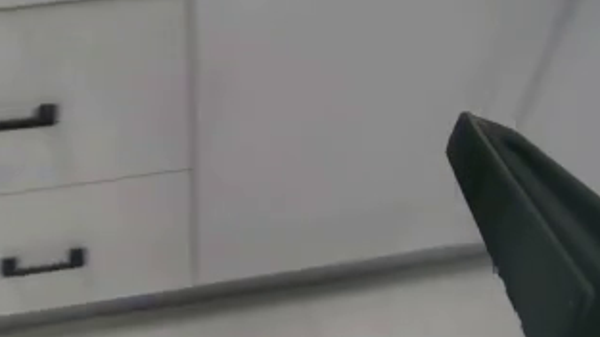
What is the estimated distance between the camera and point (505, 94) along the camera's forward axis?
0.767m

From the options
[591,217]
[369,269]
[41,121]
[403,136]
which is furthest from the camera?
[369,269]

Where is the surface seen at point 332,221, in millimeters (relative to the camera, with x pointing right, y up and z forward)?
(36, -67, 822)

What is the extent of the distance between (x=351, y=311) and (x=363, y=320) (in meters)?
0.022

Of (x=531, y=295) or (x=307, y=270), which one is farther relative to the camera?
(x=307, y=270)

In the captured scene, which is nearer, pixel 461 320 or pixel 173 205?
pixel 173 205

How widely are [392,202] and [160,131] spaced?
0.332m

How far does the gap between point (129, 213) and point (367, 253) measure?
34.6cm

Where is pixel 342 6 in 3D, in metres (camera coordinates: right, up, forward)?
(0.036, 0.152, 0.612)

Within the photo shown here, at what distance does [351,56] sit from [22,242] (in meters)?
0.418

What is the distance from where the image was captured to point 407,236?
895 millimetres

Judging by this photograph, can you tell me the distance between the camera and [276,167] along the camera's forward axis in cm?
72.6

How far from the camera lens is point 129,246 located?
2.423 ft

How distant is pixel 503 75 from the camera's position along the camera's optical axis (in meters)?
0.746

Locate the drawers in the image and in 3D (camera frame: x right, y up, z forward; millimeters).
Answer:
[6, 110], at (-281, 56, 562)

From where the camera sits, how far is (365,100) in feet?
2.296

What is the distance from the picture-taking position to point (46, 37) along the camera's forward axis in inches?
20.80

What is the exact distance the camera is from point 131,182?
0.672m
